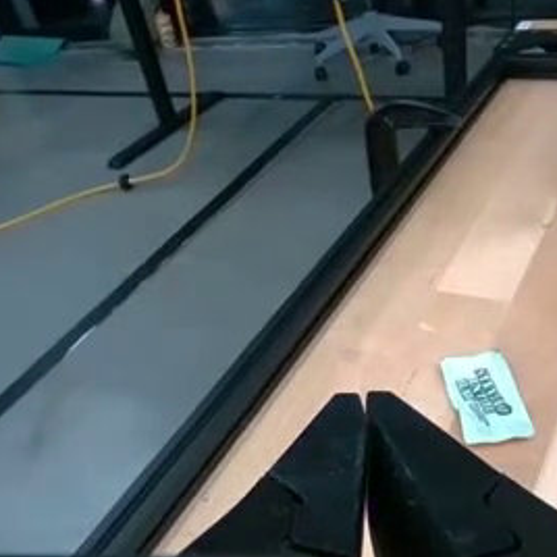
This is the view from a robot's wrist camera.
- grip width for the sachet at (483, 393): 3.4 centimeters
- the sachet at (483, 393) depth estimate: 34.3 centimeters
